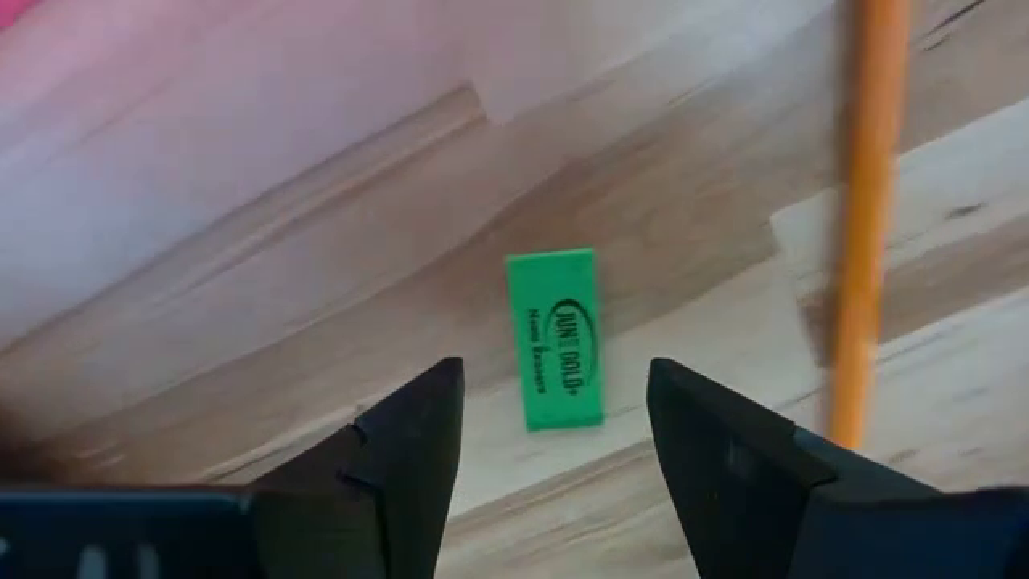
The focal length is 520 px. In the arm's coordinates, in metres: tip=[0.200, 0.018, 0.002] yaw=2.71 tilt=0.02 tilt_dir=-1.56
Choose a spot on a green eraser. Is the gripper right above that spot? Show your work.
Green eraser: pixel (553, 336)
Spot straight below the gripper: (559, 342)
Offset right in the image ≈ -0.002 m
Offset up in the image ≈ 0.001 m
Image right, in the arm's axes = (cos(yaw), sin(yaw)) = (cos(2.71), sin(2.71)) = (-0.908, 0.418)
Image up, in the arm's axes = (-sin(yaw), cos(yaw)) = (-0.418, -0.908)
Move = offset right * image right + offset up * image up = -0.002 * (-0.908, 0.418) + 0.001 * (-0.418, -0.908) = (0.001, -0.002) m
New position = tip + move = (0.200, 0.018) + (0.001, -0.002) = (0.201, 0.016) m
Distance to move = sqrt(0.001^2 + (-0.002)^2) = 0.002 m
Lined up (within 0.02 m)? 0.002 < 0.02, so yes
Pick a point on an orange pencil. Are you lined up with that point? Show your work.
Orange pencil: pixel (864, 209)
Spot straight below the gripper: (559, 342)
Offset right in the image ≈ 0.068 m
Offset up in the image ≈ 0.034 m
Image right, in the arm's axes = (cos(yaw), sin(yaw)) = (cos(2.71), sin(2.71)) = (-0.908, 0.418)
Image up, in the arm's axes = (-sin(yaw), cos(yaw)) = (-0.418, -0.908)
Move = offset right * image right + offset up * image up = 0.068 * (-0.908, 0.418) + 0.034 * (-0.418, -0.908) = (-0.076, -0.002) m
New position = tip + move = (0.200, 0.018) + (-0.076, -0.002) = (0.124, 0.016) m
Distance to move = sqrt((-0.076)^2 + (-0.002)^2) = 0.076 m
Lined up (within 0.02 m)? 0.076 >= 0.02, so no
